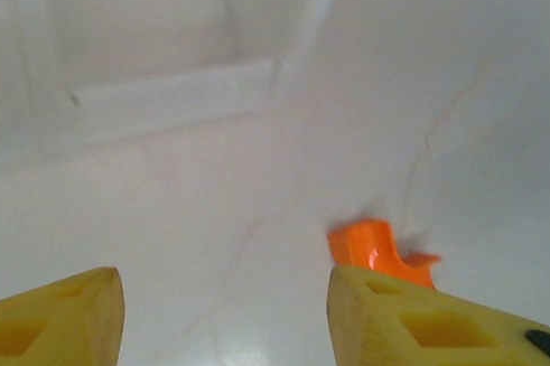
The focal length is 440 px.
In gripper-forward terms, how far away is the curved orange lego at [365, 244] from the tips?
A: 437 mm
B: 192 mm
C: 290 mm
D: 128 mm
D
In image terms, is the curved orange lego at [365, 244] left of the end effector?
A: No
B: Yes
A
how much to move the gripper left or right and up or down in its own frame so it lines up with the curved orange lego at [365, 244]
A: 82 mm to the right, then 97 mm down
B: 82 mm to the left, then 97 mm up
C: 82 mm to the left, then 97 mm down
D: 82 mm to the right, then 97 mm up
A
